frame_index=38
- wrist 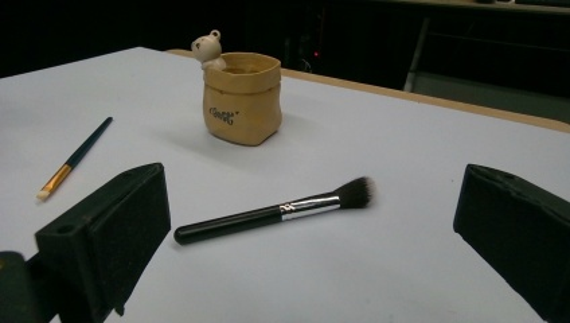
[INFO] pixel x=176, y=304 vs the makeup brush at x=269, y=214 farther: The makeup brush at x=269, y=214.
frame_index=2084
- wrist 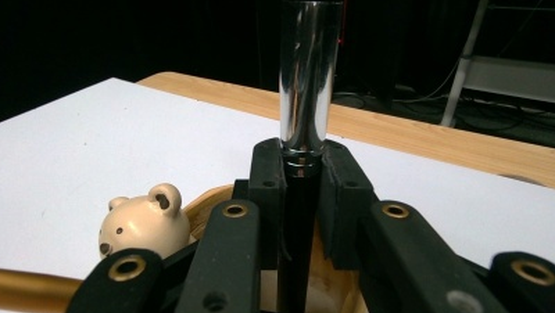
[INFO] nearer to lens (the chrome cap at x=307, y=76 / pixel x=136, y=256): Pixel x=136, y=256.
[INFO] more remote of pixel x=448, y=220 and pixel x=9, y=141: Pixel x=9, y=141.
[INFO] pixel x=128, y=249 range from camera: 6cm.
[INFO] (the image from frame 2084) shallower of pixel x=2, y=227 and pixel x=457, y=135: Pixel x=2, y=227.
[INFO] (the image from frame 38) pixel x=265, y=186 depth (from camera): 25cm.
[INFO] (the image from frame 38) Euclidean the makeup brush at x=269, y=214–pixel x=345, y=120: 19cm.
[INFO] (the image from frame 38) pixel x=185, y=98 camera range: 41cm.
